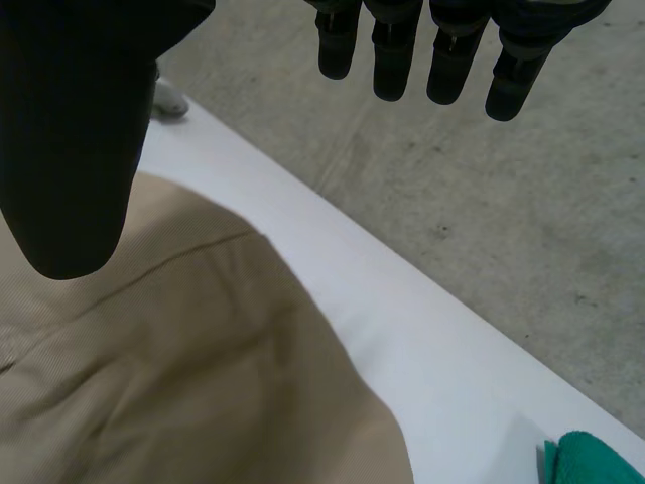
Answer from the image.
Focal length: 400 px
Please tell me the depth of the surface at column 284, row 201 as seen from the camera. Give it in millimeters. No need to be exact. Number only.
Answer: 589
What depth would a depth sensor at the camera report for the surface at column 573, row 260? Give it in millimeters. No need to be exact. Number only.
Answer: 527
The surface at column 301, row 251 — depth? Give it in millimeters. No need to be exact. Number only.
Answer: 486
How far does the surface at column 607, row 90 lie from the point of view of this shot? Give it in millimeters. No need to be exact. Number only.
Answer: 480
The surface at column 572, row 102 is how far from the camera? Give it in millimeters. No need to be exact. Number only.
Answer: 497
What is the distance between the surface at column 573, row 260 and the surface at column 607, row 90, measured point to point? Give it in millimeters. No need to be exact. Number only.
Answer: 216
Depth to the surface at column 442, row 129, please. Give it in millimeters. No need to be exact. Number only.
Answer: 575
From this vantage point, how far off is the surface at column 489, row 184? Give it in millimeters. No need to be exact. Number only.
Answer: 559
